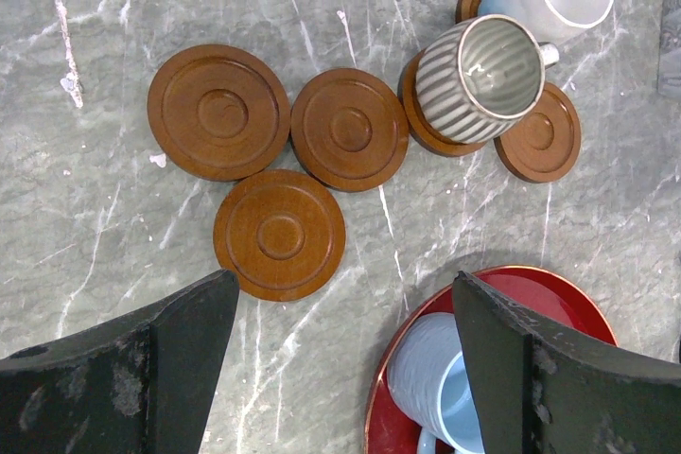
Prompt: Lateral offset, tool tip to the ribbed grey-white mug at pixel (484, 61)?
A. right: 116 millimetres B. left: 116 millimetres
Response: A.

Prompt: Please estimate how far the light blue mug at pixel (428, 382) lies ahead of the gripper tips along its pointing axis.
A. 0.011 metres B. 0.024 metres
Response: B.

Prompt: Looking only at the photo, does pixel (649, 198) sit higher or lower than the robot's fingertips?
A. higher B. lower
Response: A.

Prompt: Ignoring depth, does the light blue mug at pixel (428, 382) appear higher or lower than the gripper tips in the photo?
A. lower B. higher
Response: A.

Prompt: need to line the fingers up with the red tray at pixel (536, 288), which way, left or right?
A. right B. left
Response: A.

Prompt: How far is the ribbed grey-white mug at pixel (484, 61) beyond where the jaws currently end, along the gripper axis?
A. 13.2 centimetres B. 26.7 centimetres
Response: B.

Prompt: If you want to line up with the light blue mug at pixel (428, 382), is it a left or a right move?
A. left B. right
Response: B.

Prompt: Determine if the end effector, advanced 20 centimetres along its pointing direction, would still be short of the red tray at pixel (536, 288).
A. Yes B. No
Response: B.

